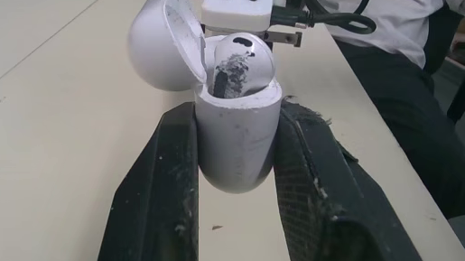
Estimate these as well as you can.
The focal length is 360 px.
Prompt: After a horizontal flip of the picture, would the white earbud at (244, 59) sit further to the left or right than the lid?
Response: left

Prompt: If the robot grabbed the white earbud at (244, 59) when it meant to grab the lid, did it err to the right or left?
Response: right

